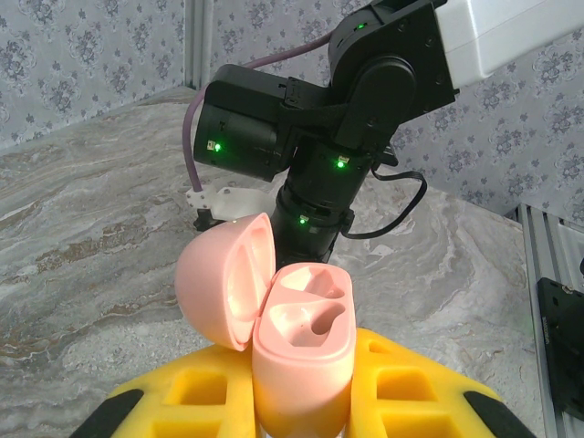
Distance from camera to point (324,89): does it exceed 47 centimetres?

nope

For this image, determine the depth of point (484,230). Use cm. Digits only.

57.5

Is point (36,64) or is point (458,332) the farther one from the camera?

point (36,64)

